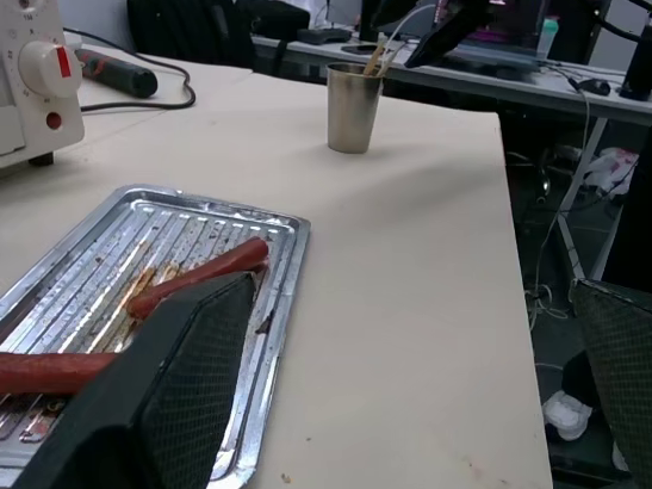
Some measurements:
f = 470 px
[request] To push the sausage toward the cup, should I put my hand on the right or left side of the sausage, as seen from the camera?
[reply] left
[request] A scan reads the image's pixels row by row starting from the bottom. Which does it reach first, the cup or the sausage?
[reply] the sausage
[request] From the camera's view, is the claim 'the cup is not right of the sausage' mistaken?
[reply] yes
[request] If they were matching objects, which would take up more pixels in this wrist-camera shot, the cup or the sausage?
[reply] the sausage
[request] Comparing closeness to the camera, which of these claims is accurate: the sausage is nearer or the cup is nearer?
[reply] the sausage is nearer
